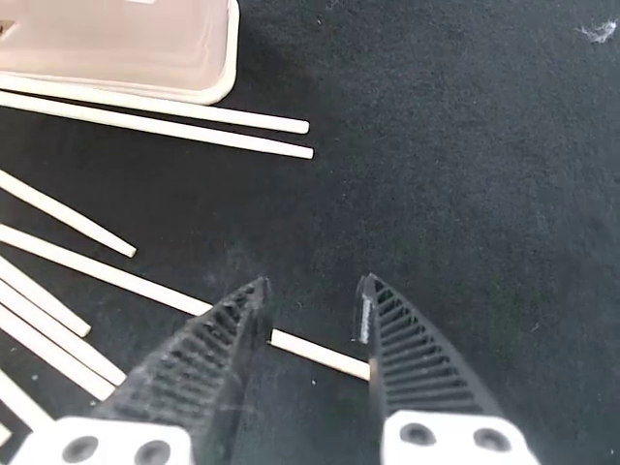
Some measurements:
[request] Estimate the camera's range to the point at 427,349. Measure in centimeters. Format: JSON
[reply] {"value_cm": 10.1}
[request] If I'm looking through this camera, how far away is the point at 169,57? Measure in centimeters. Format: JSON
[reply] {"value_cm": 18.0}
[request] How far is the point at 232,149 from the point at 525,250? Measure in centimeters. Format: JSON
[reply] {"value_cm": 14.1}
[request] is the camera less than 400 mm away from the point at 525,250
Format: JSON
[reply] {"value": true}
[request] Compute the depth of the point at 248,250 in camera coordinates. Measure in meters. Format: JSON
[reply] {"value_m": 0.185}
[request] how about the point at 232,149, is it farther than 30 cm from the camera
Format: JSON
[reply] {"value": false}
